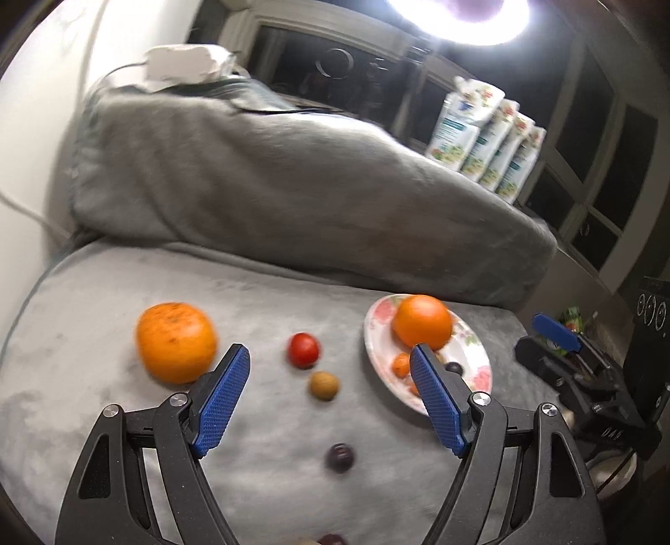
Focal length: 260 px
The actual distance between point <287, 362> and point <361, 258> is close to 16.7 cm.
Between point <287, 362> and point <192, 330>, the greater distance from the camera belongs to point <287, 362>.
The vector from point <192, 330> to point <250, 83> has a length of 25.8 cm.
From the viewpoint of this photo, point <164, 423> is 5.7 cm away.
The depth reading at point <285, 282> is 32.6 cm.
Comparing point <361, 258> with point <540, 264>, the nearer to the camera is point <361, 258>.
